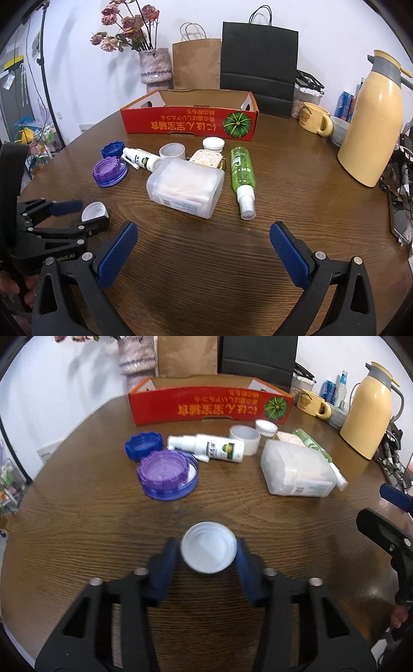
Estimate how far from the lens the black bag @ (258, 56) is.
377 millimetres
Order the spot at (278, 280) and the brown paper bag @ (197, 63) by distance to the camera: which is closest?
the spot at (278, 280)
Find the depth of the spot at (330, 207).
189 millimetres
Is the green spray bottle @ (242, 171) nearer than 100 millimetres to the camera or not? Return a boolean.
false
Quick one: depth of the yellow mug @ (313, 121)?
374 millimetres
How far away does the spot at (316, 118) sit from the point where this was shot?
364 millimetres
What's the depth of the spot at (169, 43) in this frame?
489 millimetres
